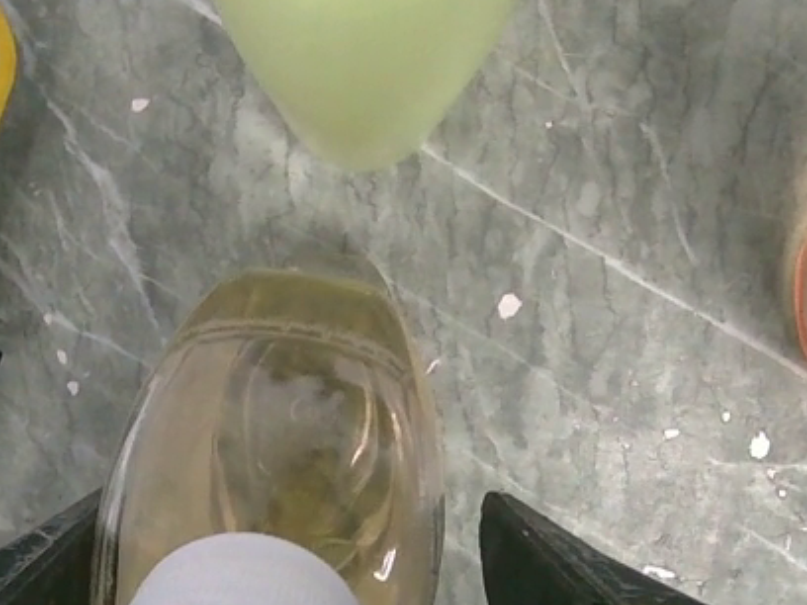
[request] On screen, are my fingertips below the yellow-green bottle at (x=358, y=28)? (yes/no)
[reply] yes
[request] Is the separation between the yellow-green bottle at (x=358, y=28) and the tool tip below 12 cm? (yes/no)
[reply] yes
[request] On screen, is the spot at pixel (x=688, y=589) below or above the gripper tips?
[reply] below
